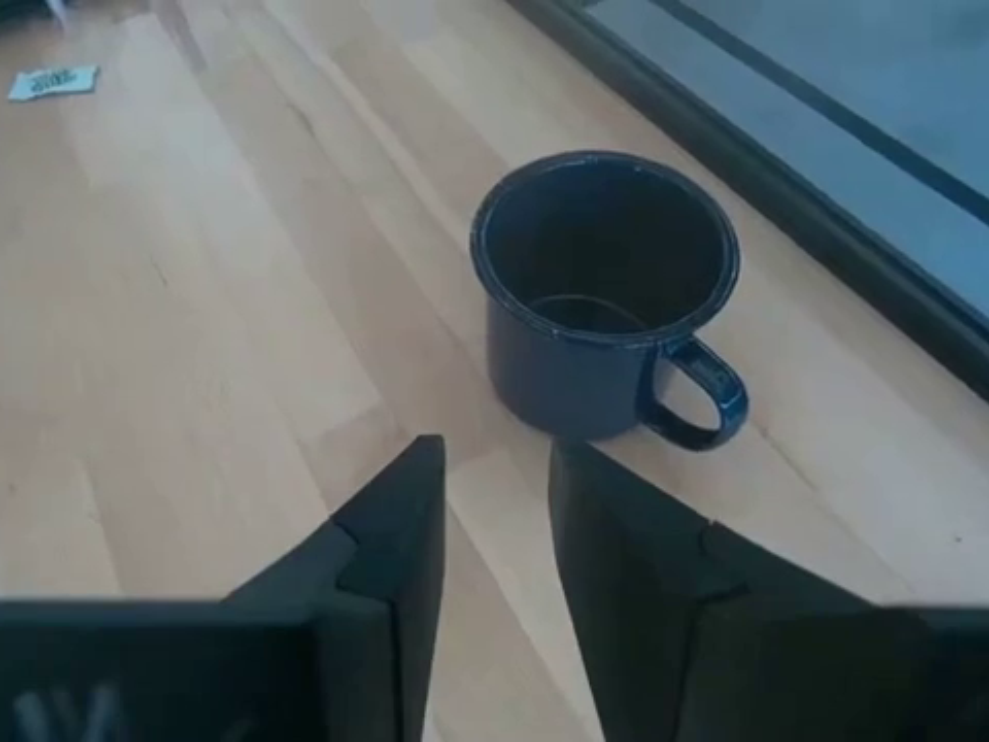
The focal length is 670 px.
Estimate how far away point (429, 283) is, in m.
0.368
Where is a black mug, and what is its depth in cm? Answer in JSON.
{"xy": [608, 291], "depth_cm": 33.6}
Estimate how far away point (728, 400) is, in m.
0.249
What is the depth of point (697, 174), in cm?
40.9
